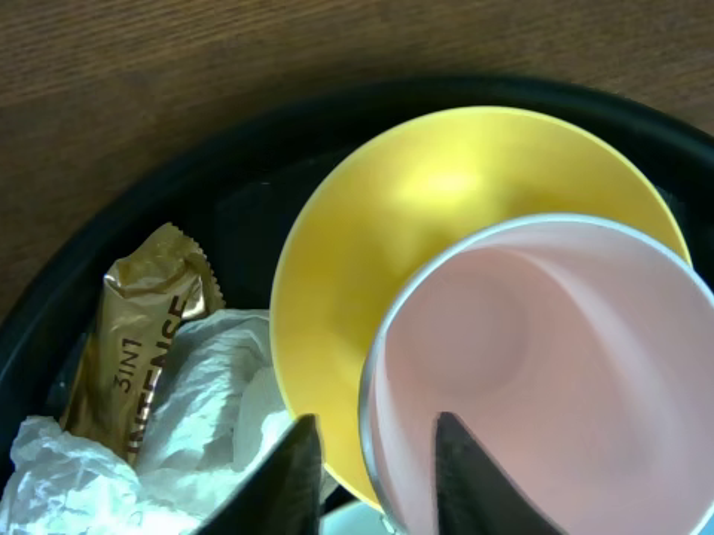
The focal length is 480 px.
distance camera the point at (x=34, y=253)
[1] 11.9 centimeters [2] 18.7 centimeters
2
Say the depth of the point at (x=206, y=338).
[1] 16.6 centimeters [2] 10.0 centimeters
1
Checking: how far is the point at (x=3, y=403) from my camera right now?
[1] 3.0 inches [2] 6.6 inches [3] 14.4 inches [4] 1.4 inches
2
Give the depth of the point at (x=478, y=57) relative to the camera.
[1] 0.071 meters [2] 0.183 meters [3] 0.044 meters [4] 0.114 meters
2
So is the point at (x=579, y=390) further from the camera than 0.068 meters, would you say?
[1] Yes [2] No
1
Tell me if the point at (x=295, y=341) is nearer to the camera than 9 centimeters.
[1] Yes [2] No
2
